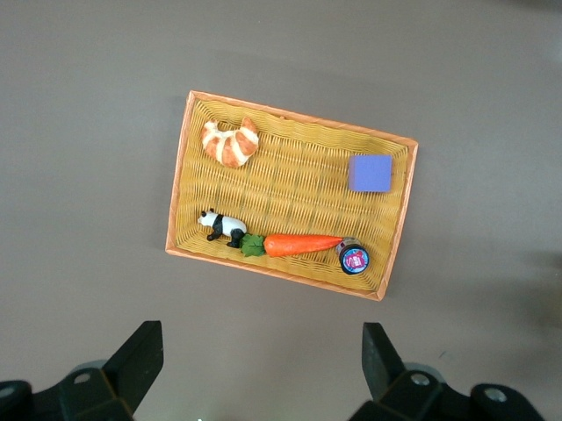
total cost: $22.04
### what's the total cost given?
the total cost is $22.04.

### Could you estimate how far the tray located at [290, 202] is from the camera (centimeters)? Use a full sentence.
The distance between the lens and the tray located at [290, 202] is 64.5 cm.

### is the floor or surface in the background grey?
yes, it's grey

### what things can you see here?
there's a wicker basket with a toy panda, a carrot, a striped croissant-shaped item, a purple-blue block and a small dark round container, plus two black gripper parts.

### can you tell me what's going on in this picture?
it's a top-down view of a woven basket holding a few small items on a plain surface, with dark gripper parts at the bottom edge.

